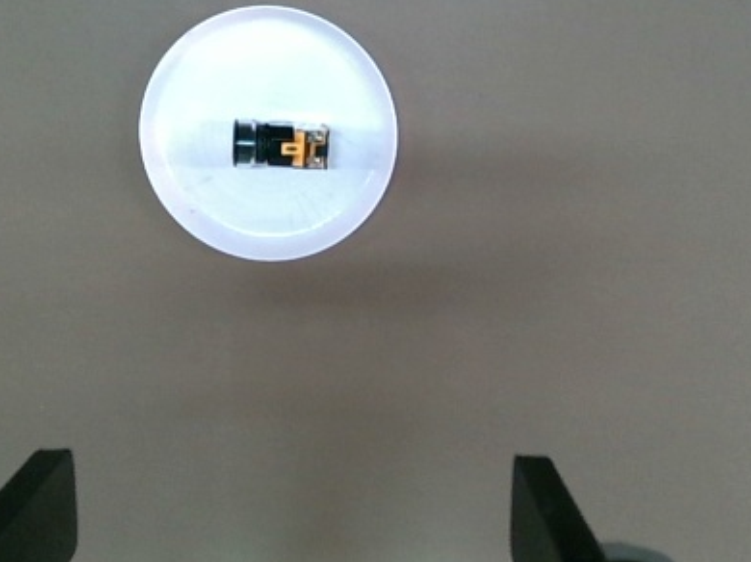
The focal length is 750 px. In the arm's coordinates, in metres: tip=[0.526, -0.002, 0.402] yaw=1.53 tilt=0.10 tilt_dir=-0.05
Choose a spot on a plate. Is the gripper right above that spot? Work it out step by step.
Plate: pixel (270, 222)
Spot straight below the gripper: (329, 167)
Offset right in the picture ≈ -0.046 m
Offset up in the picture ≈ -0.042 m
Picture right, in the arm's axes = (cos(yaw), sin(yaw)) = (cos(1.53), sin(1.53)) = (0.041, 0.999)
Picture up, in the arm's axes = (-sin(yaw), cos(yaw)) = (-0.999, 0.041)
Move = offset right * picture right + offset up * picture up = -0.046 * (0.041, 0.999) + (-0.042) * (-0.999, 0.041) = (0.040, -0.048) m
Goal = tip + move = (0.526, -0.002) + (0.040, -0.048) = (0.566, -0.050) m
Distance to move = sqrt(0.040^2 + (-0.048)^2) = 0.062 m
Lined up (within 0.02 m)? 0.062 >= 0.02, so no
